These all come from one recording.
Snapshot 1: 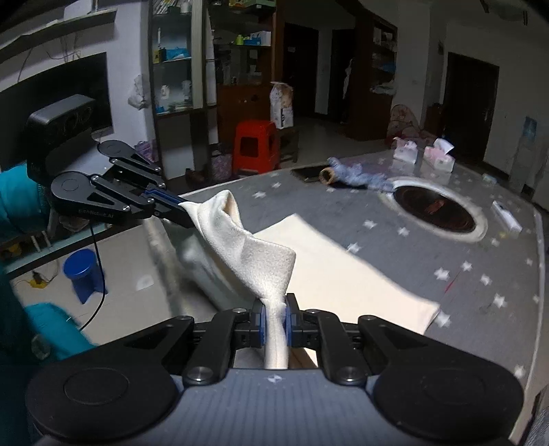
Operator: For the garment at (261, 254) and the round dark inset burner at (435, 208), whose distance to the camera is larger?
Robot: the round dark inset burner
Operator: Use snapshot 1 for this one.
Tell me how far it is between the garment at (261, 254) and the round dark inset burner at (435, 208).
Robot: ~57.7 centimeters
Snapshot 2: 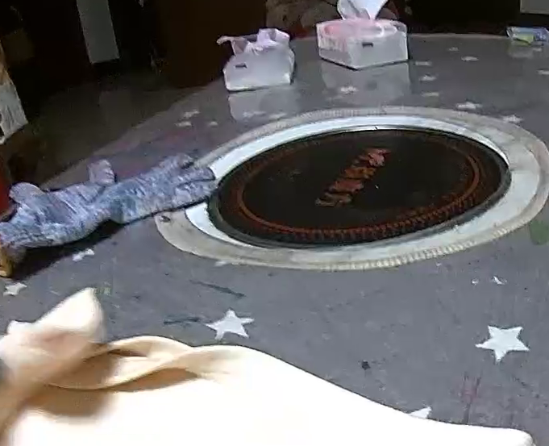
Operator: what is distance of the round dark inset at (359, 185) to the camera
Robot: ~46.1 centimeters
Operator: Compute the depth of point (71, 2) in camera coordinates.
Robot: ~458.6 centimeters
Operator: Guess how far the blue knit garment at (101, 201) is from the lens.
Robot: ~48.3 centimeters
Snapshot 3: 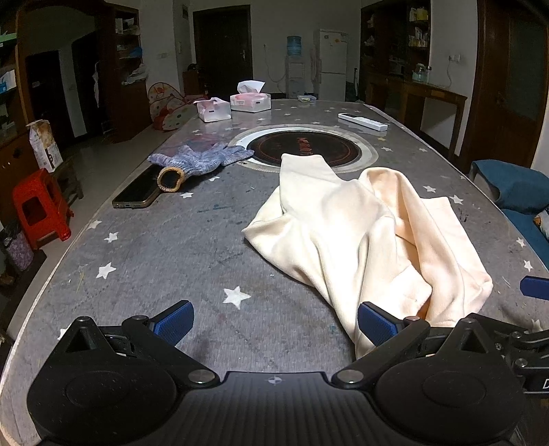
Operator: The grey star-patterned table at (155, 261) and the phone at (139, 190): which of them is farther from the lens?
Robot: the phone
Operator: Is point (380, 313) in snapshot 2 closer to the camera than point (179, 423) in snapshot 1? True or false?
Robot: false
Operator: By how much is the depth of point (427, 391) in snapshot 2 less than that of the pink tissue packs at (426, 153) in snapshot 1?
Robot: 59.5 centimeters
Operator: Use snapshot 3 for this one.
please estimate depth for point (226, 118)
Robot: ~70.7 centimeters
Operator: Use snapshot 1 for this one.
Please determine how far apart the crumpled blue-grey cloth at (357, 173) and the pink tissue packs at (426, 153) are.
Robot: ~47.5 centimeters
